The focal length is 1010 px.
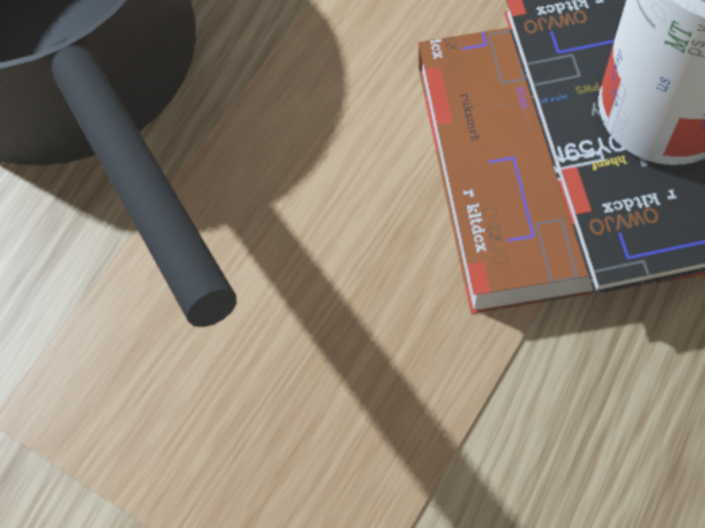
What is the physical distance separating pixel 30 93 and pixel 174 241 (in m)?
0.148

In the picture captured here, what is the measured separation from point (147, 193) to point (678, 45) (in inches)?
9.01

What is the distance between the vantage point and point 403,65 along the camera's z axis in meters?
0.580

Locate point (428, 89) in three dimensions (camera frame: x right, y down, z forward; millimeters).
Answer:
(41, -93, 542)

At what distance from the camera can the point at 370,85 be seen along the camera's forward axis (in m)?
0.576

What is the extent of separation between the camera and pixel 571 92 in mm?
521

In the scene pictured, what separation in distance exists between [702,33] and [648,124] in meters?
0.074

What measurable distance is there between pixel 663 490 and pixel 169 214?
0.868 feet

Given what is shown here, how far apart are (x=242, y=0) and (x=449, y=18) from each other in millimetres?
124

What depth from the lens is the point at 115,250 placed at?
1.789ft

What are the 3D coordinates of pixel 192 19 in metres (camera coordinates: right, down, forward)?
(-0.093, -0.142, 0.590)

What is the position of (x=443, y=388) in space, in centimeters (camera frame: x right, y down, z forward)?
(4.5, 6.2, 50.2)

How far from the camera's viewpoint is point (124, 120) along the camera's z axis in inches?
17.98

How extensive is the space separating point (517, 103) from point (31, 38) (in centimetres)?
28.8

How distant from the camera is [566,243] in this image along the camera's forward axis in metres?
0.501

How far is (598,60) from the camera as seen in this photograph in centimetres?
52.8

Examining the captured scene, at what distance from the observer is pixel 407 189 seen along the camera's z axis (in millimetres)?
548

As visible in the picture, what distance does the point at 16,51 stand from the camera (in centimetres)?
59.7
